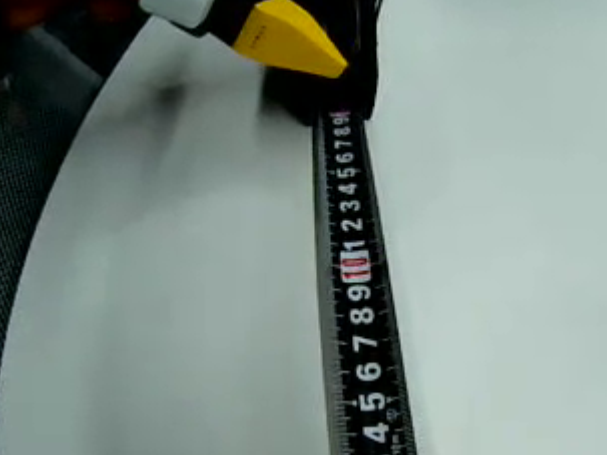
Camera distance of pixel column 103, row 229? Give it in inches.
7.9 inches

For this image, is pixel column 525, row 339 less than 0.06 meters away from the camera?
no

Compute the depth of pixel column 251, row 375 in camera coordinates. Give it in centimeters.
13.8 centimeters

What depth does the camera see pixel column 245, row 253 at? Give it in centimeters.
16.9 centimeters

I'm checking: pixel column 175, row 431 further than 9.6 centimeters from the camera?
yes

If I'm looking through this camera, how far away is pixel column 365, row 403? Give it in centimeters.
11.3 centimeters

